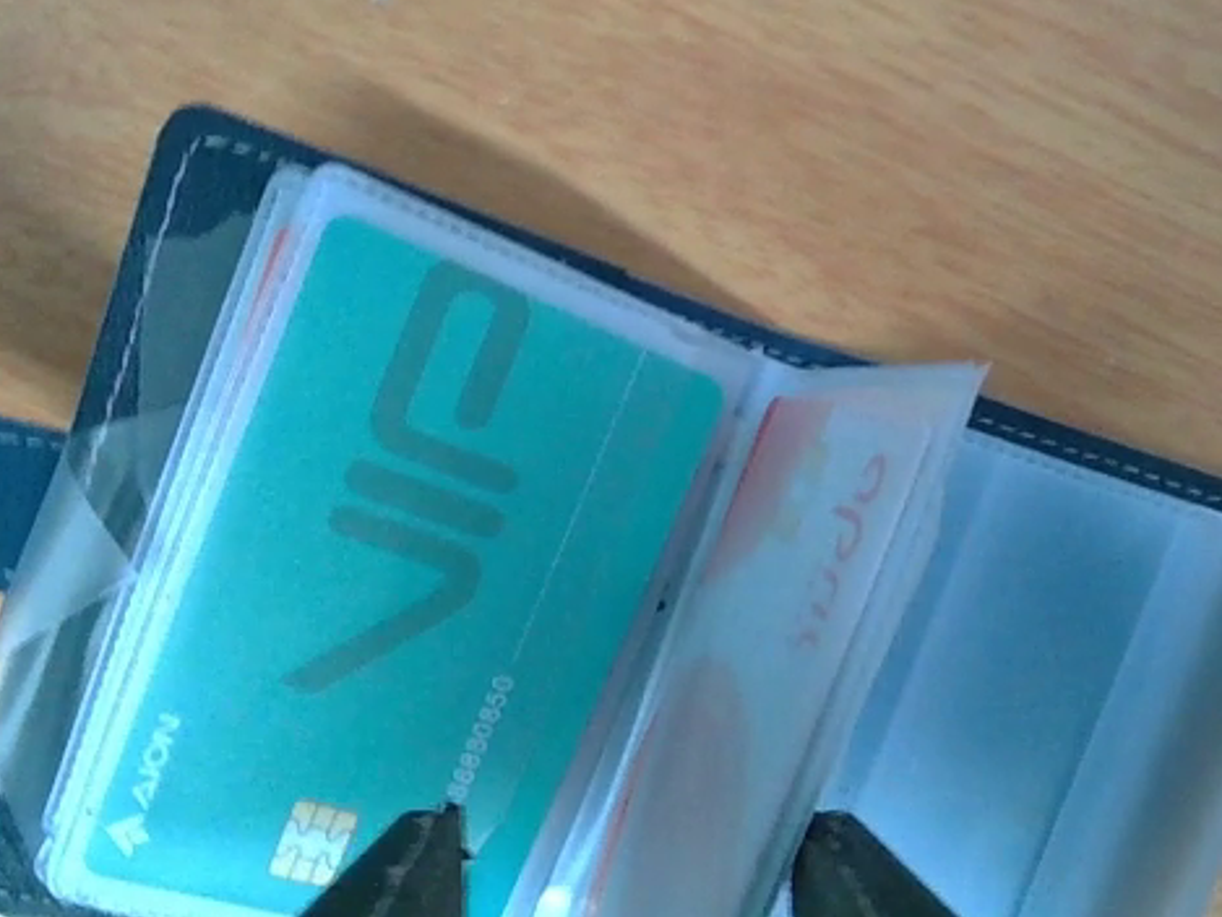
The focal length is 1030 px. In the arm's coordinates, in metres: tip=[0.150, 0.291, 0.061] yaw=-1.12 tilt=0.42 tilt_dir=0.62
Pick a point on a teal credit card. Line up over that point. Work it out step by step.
Teal credit card: pixel (386, 629)
Spot straight below the gripper: (640, 799)
Gap right in the image ~ -0.032 m
Gap up in the image ~ 0.017 m
Image right, in the arm's axes = (cos(yaw), sin(yaw)) = (cos(-1.12), sin(-1.12)) = (0.436, -0.900)
Image up, in the arm's axes = (-sin(yaw), cos(yaw)) = (0.900, 0.436)
Move = gap right * image right + gap up * image up = -0.032 * (0.436, -0.900) + 0.017 * (0.900, 0.436) = (0.001, 0.036) m
New position = tip + move = (0.150, 0.291) + (0.001, 0.036) = (0.151, 0.327) m
Length of the move = sqrt(0.001**2 + 0.036**2) = 0.036 m
Lined up to begin with (within 0.02 m)? 0.036 >= 0.02, so no
